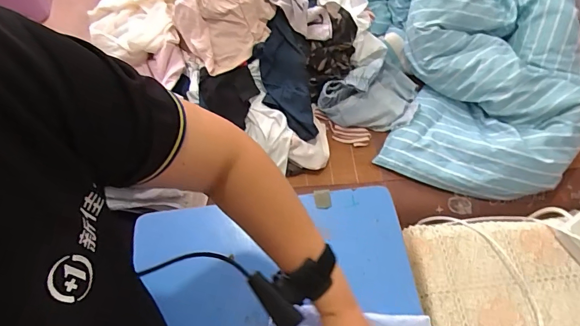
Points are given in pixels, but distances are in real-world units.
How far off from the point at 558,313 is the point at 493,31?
2.604 ft

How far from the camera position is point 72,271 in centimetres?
22.6

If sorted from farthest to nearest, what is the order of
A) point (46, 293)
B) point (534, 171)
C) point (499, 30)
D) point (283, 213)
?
point (499, 30) → point (534, 171) → point (283, 213) → point (46, 293)

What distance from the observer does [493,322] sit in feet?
1.853

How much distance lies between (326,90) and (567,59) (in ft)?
2.058

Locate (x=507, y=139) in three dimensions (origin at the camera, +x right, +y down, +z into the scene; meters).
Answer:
(0.524, -0.056, 0.954)

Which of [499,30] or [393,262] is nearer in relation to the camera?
[393,262]

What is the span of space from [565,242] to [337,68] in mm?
653

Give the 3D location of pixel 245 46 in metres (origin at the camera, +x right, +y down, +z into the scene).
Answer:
(-0.117, -0.306, 1.041)

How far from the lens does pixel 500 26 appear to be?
3.525ft

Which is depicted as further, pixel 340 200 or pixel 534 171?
pixel 534 171

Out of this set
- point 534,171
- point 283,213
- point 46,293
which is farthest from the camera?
point 534,171

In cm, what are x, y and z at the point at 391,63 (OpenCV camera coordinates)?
(29.8, -29.2, 116.0)

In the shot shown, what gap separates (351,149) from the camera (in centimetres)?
107.0

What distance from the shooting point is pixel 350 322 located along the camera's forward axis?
0.386 metres

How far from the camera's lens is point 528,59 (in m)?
1.062

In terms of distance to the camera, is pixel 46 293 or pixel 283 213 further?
pixel 283 213

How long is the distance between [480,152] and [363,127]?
29.6 centimetres

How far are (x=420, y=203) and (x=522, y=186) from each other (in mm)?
237

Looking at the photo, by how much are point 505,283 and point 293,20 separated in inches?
30.58

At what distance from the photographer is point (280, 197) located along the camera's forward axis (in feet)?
1.215

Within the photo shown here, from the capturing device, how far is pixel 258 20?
3.435 ft

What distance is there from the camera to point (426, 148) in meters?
1.015
